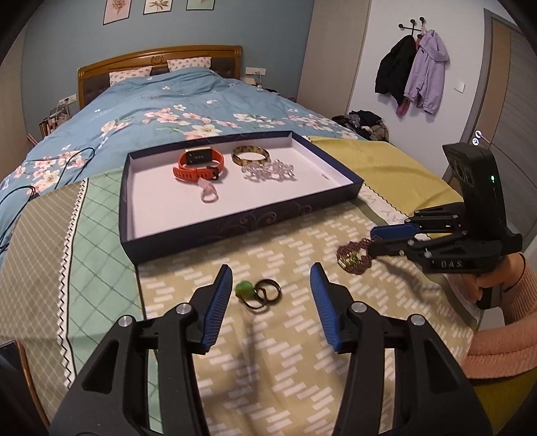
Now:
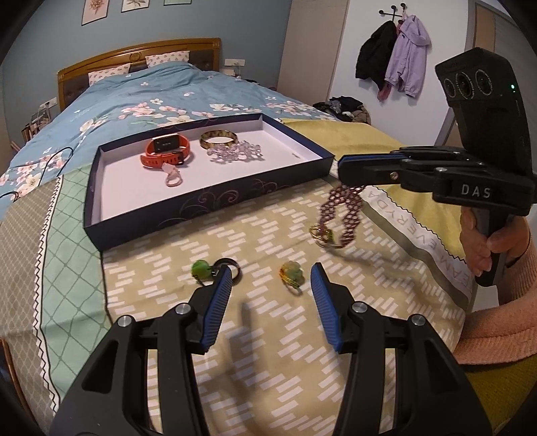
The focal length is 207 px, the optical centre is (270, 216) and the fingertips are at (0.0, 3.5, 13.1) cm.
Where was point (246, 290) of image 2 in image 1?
[286, 310]
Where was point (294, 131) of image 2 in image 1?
[323, 152]
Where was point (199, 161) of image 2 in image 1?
[233, 177]
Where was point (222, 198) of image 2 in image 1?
[261, 219]
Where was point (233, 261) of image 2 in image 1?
[273, 282]
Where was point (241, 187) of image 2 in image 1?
[279, 209]
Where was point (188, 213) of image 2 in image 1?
[229, 232]
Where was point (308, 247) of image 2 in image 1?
[340, 269]
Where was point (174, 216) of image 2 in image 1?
[214, 235]
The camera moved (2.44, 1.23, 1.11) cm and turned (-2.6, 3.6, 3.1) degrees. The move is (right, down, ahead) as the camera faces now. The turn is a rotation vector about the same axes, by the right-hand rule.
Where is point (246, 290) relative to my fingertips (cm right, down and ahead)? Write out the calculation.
In image 1: (286, 310)
Lens distortion: too large to triangulate
Depth ~ 14.6 cm
Right of the camera ~ -1.8 cm
Down from the camera ~ 5.6 cm
Offset = (right, down, depth) - fingertips = (-1.8, 5.6, 14.6) - (0.0, 3.5, 13.1) = (-1.8, 2.1, 1.5) cm
Would the fingertips close on that exact spot? no
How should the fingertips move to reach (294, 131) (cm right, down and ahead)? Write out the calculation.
In image 1: (323, 152)
Lens distortion: too large to triangulate
Depth ~ 31.4 cm
Right of the camera ~ 3.8 cm
Down from the camera ~ -13.6 cm
Offset = (right, down, depth) - fingertips = (3.8, -13.6, 31.4) - (0.0, 3.5, 13.1) = (3.8, -17.1, 18.3) cm
Would the fingertips close on that exact spot? no
